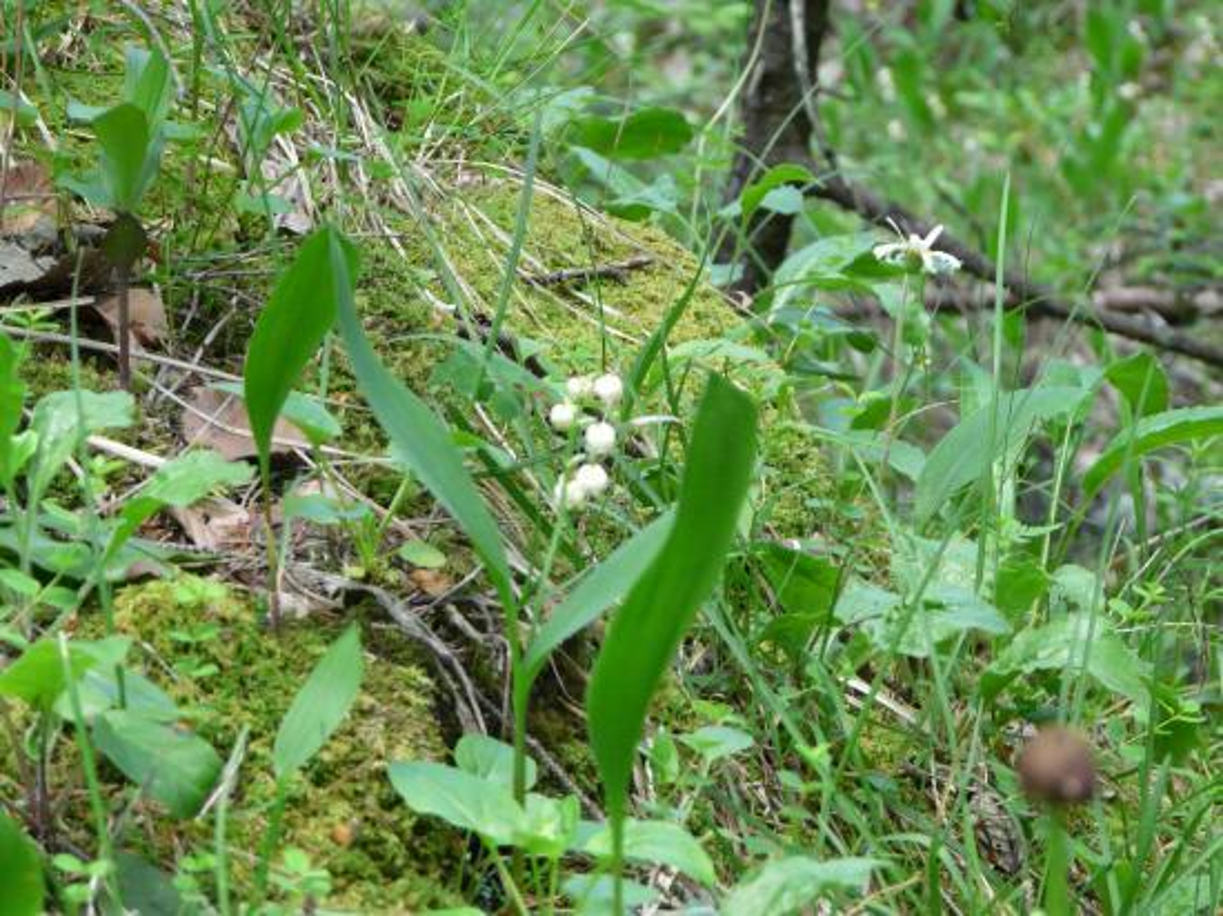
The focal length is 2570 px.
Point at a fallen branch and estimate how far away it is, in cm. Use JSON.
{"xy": [590, 272], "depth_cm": 103.3}
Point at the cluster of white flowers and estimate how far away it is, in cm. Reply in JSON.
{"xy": [592, 434], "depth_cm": 72.6}
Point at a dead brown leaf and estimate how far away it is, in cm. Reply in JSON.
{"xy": [230, 425], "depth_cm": 83.2}
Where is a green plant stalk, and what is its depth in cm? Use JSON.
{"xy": [90, 772], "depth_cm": 62.0}
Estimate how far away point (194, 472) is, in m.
0.700
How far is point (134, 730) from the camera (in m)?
0.649
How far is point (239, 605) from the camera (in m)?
0.742
